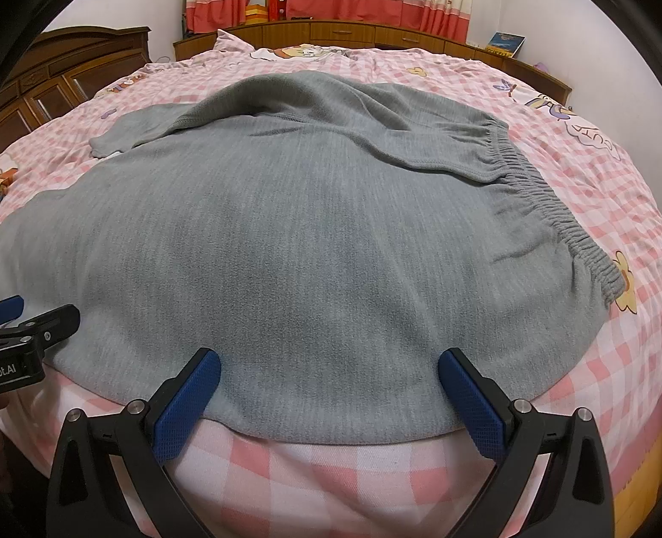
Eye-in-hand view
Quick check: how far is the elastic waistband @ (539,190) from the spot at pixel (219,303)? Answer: 9.1 in
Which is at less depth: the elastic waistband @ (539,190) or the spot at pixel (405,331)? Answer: the spot at pixel (405,331)
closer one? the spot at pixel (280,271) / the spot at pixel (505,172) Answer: the spot at pixel (280,271)
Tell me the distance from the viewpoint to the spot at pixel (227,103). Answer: 6.6 in
